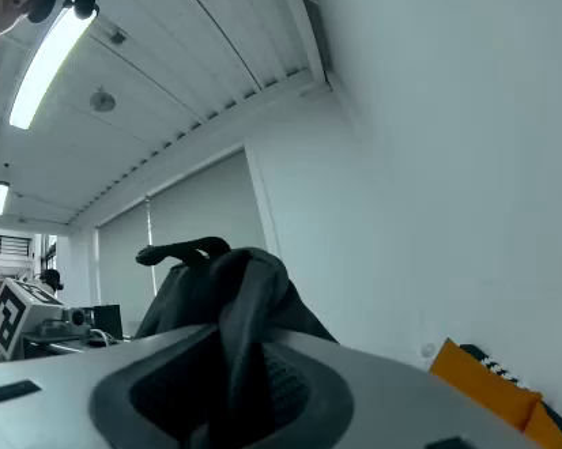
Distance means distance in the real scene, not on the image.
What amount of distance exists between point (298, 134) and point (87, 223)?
11.187 ft

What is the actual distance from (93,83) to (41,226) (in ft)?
10.594

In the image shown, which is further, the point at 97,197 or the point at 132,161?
the point at 97,197

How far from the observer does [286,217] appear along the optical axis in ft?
5.456

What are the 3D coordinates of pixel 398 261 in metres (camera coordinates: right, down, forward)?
(0.808, 0.256, 1.376)

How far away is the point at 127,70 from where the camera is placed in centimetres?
102.6

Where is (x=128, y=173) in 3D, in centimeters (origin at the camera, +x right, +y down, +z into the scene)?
(-198.4, -67.7, 217.4)

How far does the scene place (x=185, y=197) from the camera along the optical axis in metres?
2.124

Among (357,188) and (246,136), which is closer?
(357,188)

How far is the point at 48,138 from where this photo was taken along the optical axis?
3.622 ft

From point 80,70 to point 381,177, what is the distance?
2392 mm

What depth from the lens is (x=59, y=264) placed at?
267.2 centimetres

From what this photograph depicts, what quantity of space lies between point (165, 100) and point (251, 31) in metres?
0.938

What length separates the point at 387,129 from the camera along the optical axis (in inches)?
44.28

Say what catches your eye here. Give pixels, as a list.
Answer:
- backpack (237, 274)

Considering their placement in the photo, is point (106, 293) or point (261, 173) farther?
point (106, 293)

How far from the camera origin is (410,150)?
95.2cm

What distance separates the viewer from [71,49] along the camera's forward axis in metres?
0.639
